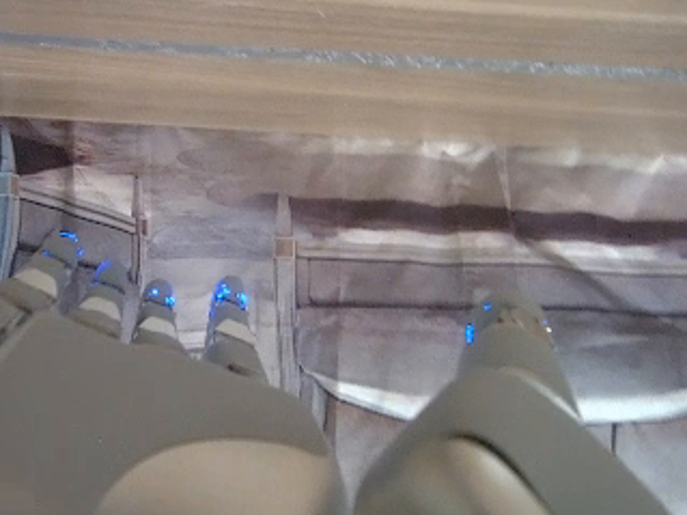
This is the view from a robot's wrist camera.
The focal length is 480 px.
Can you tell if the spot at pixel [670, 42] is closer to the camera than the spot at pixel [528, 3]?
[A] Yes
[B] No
B
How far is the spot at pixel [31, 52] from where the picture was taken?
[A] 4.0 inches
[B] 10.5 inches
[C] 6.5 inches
B
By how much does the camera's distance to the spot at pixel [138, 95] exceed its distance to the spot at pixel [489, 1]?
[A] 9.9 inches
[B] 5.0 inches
B
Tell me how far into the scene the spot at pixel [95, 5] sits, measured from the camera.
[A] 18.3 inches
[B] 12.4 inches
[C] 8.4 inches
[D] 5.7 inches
C
